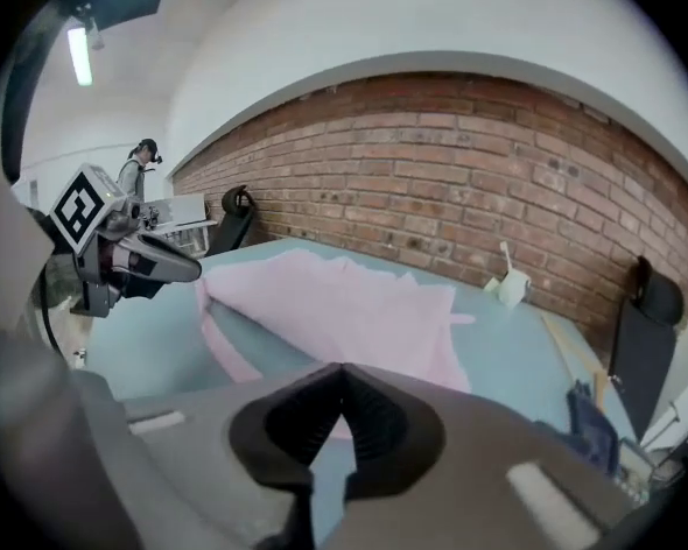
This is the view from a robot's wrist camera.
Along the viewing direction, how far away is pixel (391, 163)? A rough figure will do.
That's 21 in.

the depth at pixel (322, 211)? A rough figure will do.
The camera is 29 in from pixel (322, 211).

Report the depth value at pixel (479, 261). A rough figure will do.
Roughly 19 in from the viewpoint.

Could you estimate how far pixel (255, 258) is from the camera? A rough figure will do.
Estimated at 22 in.

